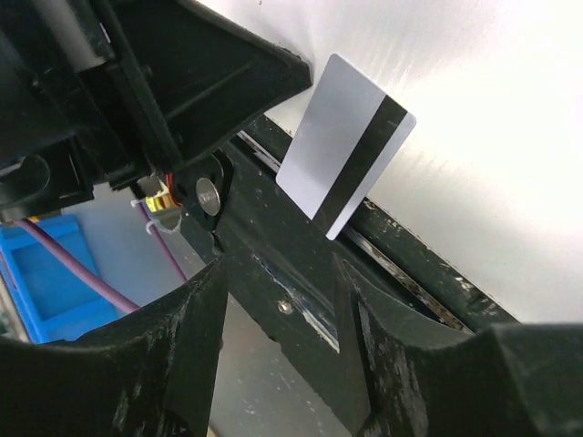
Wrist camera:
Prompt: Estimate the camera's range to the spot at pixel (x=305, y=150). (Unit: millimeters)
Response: 201 mm.

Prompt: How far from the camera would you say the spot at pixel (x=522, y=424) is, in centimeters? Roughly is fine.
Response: 3 cm.

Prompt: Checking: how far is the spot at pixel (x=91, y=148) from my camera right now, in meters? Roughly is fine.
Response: 0.12 m.

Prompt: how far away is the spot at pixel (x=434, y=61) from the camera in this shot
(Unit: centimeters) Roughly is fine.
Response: 14 cm.

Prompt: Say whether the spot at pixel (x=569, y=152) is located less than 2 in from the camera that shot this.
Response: No.

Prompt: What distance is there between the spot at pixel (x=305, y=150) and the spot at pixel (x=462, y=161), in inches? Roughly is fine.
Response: 3 in.

